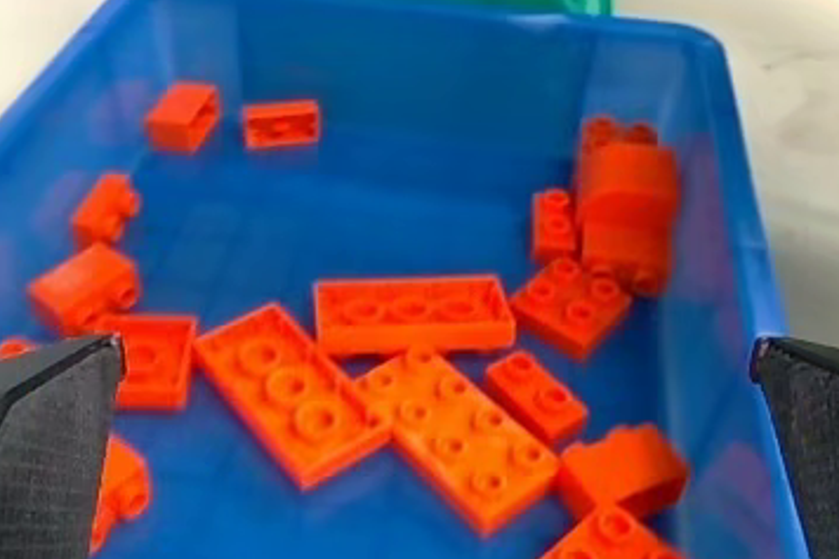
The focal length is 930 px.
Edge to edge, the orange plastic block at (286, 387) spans 3 cm.
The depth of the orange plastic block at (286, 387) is 27 cm.
